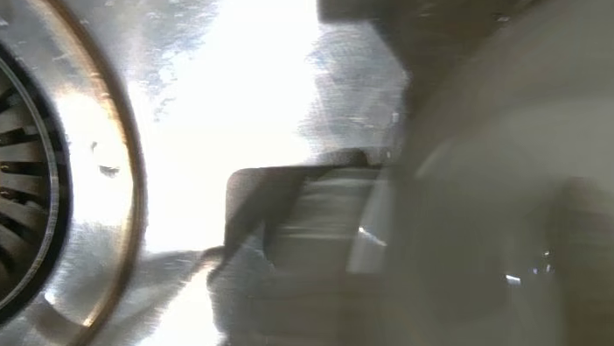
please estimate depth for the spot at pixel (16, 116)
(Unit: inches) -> 5.6
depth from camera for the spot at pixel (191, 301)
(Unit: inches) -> 5.7
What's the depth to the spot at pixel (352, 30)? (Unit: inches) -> 5.3
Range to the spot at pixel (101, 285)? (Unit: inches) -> 5.9
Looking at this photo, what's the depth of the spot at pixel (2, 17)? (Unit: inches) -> 5.5
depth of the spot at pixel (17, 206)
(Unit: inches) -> 5.6
